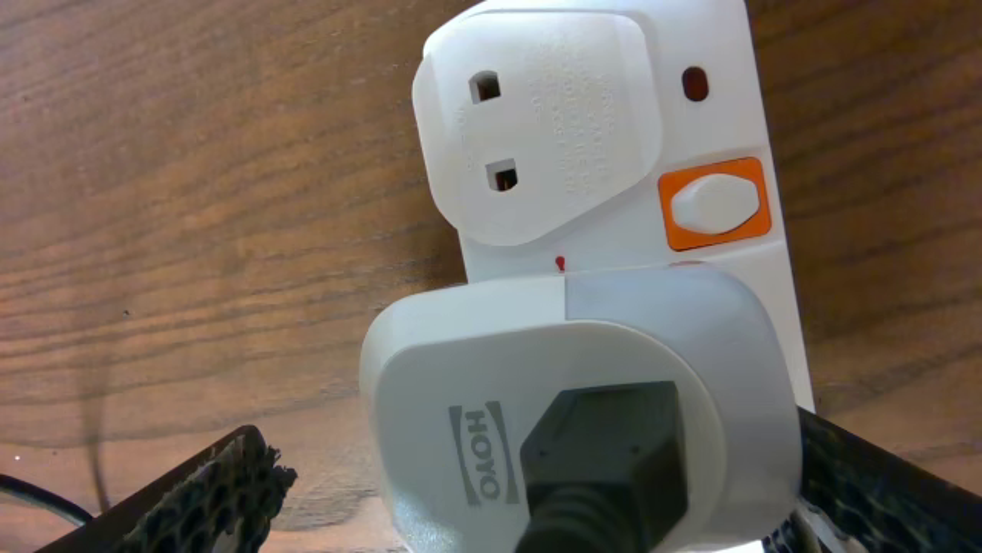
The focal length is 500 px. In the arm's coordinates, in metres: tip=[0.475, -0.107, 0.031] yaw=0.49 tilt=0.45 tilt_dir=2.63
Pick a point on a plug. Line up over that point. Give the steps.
Plug: pixel (537, 92)
Spot straight below the gripper: (485, 457)
Offset right in the picture ~ 0.007 m
Offset up in the picture ~ 0.070 m
Picture right, in the arm's axes = (cos(yaw), sin(yaw)) = (cos(0.49), sin(0.49)) = (0.882, 0.471)
Picture up, in the arm's axes = (-sin(yaw), cos(yaw)) = (-0.471, 0.882)
Move = offset right * picture right + offset up * picture up = 0.007 * (0.882, 0.471) + 0.070 * (-0.471, 0.882) = (-0.027, 0.065) m
Goal = tip + move = (0.475, -0.107) + (-0.027, 0.065) = (0.448, -0.042) m
Length of the move = sqrt((-0.027)**2 + 0.065**2) = 0.070 m
Lined up before moving (within 0.02 m)? 0.070 >= 0.02, so no
